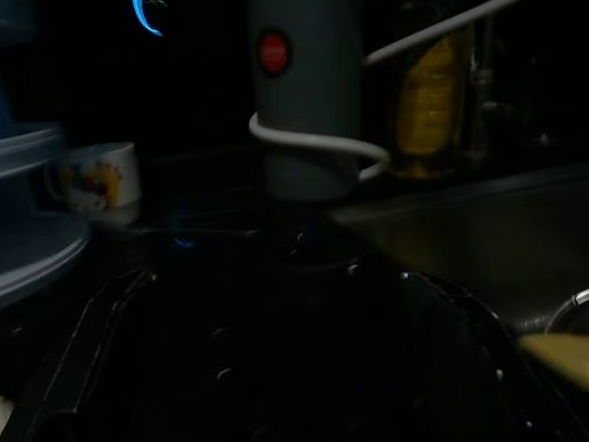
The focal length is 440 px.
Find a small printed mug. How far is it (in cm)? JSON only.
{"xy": [101, 181], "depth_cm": 42.9}
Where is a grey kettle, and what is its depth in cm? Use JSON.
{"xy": [304, 87], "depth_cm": 41.8}
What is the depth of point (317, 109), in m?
0.425
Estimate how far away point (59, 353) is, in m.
0.070
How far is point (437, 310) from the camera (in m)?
0.086
